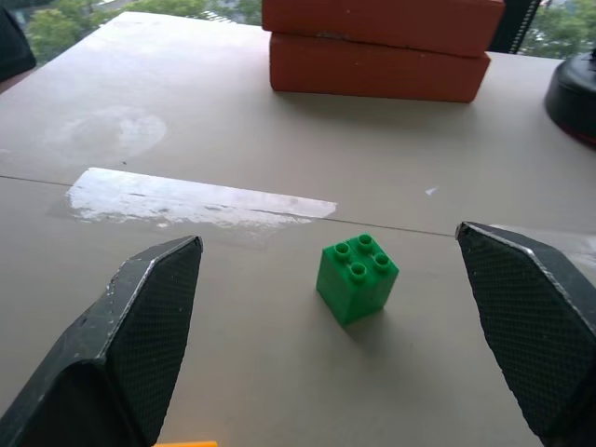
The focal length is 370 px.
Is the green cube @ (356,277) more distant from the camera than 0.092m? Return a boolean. true
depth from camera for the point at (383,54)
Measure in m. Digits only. 0.385
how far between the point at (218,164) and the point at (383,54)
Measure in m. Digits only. 0.213
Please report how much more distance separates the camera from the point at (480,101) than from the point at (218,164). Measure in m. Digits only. 0.119
